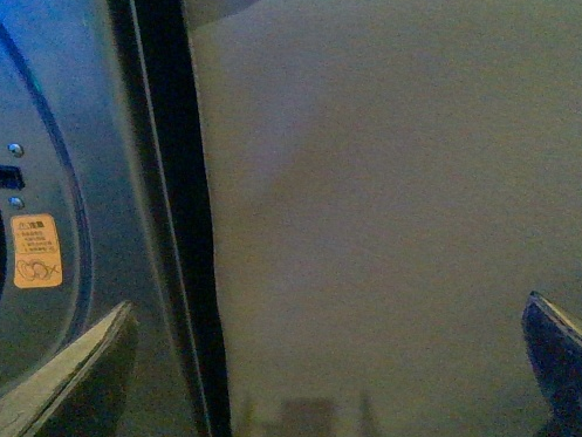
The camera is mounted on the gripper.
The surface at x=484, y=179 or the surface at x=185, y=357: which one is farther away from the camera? The surface at x=185, y=357 is more distant.
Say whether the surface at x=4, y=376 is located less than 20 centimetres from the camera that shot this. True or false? False
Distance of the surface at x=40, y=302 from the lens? 34.8 centimetres, roughly.
